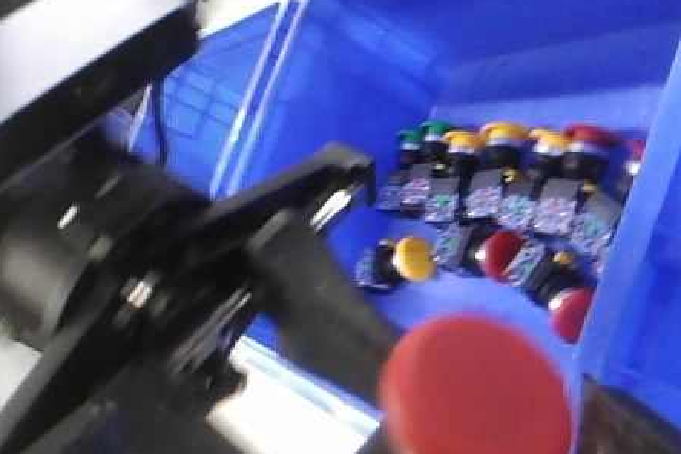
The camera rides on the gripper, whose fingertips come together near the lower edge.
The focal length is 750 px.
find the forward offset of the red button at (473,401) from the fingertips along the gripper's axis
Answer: 0.023 meters
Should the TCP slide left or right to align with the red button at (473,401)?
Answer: right
